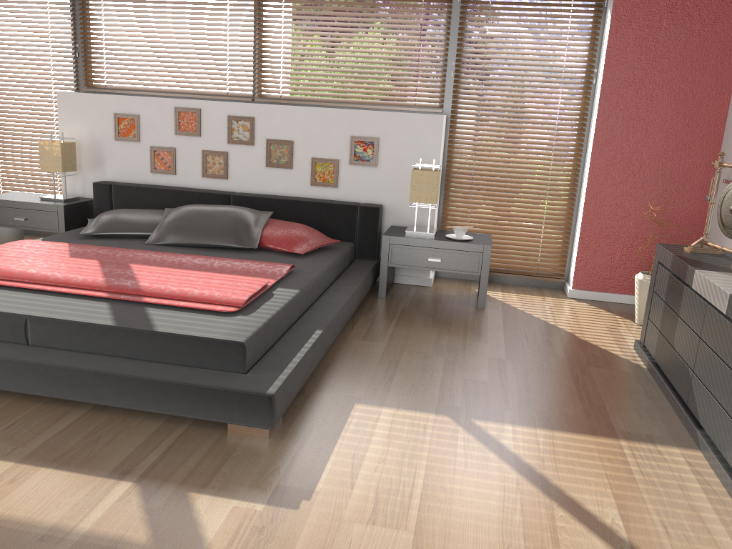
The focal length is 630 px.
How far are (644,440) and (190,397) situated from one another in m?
1.75

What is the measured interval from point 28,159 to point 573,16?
438 centimetres

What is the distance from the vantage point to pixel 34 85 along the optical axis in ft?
16.7

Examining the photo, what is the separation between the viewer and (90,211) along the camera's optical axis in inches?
188

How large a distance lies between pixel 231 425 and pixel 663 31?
3592 mm

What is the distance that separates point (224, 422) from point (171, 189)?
268cm

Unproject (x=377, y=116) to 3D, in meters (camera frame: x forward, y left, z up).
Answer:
(4.37, -0.08, 1.09)

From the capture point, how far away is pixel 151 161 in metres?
4.73

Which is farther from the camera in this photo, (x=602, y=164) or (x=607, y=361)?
(x=602, y=164)

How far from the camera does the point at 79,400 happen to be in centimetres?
241

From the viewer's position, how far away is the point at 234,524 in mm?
1834

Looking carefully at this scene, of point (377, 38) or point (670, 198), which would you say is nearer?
point (670, 198)

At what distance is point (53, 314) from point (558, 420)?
2103 millimetres

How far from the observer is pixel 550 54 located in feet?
14.2

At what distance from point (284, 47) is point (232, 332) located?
286cm

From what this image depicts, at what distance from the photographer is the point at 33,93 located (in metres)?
5.16

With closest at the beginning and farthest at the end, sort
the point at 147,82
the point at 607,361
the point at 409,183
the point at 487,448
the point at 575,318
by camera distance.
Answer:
the point at 487,448 < the point at 607,361 < the point at 575,318 < the point at 409,183 < the point at 147,82

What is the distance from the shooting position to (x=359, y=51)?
455 centimetres

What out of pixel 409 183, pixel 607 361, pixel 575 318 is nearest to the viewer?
pixel 607 361

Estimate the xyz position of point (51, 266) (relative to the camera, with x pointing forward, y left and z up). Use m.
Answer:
(3.10, 1.54, 0.04)

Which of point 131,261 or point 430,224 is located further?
point 430,224

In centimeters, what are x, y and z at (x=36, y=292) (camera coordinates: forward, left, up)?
(284, 148, -8)

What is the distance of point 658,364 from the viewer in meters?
3.12
